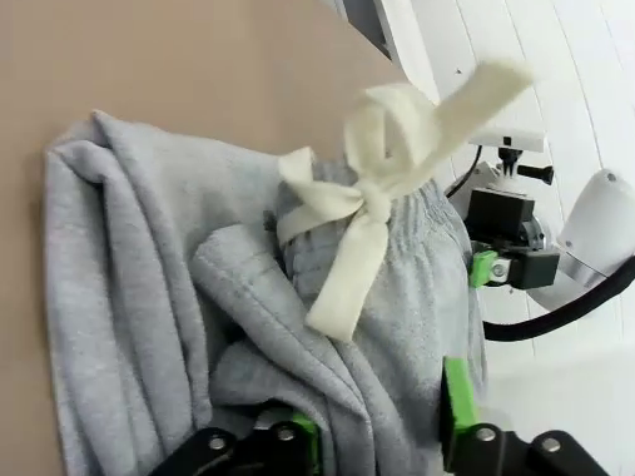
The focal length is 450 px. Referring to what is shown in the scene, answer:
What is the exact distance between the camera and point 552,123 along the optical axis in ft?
4.862

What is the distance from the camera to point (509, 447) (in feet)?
0.310

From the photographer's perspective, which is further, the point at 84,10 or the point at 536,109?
the point at 536,109

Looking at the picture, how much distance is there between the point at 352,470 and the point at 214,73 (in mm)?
165

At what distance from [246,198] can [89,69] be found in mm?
76

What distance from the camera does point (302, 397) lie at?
0.110 meters

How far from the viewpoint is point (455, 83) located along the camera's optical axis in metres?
1.548

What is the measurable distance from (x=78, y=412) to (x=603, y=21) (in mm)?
1882

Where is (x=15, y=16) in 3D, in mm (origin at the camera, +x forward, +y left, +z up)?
(97, 85, 62)

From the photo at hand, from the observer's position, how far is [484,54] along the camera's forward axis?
58.83 inches

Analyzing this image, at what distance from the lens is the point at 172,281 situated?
12.2 cm

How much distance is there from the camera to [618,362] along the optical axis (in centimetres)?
147.4

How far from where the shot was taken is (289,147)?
0.799 feet

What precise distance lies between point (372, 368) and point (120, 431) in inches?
2.82

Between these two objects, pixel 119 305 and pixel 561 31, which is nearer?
pixel 119 305

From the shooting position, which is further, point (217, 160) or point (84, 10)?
point (217, 160)

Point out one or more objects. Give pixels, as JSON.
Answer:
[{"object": "white drawstring", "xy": [378, 188]}]

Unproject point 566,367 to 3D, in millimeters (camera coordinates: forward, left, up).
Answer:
(1566, -991, -520)
